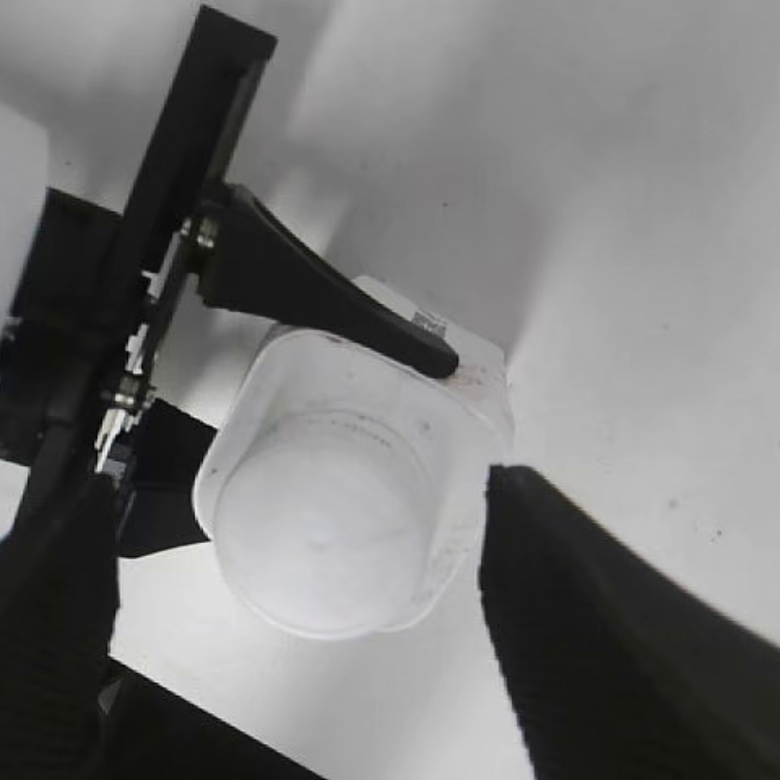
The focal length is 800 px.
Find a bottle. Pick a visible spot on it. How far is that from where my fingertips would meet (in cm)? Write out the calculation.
Where the fingertips would meet: pixel (301, 527), depth ≈ 12.1 cm
Bottle: pixel (452, 392), depth ≈ 16.3 cm
Ahead = object depth - fingertip depth = 16.3 - 12.1 = 4.2 cm
Right of the fingertips ≈ 3.0 cm
Down from the fingertips ≈ -1.9 cm
Straight-line distance = √(ahead² + right² + down²) = √(4.2² + 3.0² + (-1.9)²) = 5.5 cm
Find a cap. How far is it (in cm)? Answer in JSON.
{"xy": [322, 527], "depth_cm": 13.9}
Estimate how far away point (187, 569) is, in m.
0.291
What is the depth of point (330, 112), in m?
0.241
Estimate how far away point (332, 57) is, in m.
0.237
